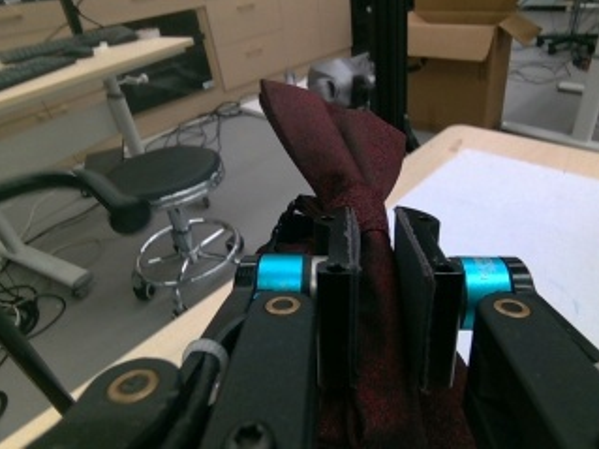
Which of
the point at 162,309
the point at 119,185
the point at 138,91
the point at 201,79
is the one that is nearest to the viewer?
the point at 119,185

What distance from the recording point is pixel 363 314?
0.308ft

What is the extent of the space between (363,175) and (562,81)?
2.995 m

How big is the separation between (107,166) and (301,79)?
1.626 meters

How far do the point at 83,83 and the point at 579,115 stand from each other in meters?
1.893

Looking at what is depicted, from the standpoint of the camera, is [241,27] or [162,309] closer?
[162,309]

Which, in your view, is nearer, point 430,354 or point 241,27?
point 430,354

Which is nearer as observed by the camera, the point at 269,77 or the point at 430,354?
the point at 430,354

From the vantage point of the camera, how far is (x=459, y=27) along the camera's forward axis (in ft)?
5.538

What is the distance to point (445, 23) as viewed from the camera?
1.781 m

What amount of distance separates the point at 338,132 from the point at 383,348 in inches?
3.06

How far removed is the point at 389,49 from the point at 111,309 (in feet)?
3.914

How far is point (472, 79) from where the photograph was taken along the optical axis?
5.870 ft

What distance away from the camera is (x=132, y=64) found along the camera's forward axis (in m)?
1.292

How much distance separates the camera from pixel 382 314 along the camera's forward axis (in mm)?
93

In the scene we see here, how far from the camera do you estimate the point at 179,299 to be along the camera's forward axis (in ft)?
4.180

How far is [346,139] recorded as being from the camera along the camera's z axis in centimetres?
13.8

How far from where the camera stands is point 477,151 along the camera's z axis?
1.709 ft

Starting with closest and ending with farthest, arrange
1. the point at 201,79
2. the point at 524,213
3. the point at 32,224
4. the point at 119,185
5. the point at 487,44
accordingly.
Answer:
the point at 524,213
the point at 119,185
the point at 487,44
the point at 32,224
the point at 201,79

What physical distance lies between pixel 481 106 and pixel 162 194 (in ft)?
4.945

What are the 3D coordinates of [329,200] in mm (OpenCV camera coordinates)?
(10, -8, 126)

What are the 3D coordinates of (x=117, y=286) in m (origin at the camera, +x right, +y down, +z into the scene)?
(-0.603, 0.207, 1.412)

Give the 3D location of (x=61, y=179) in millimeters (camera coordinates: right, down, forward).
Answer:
(-87, -17, 158)
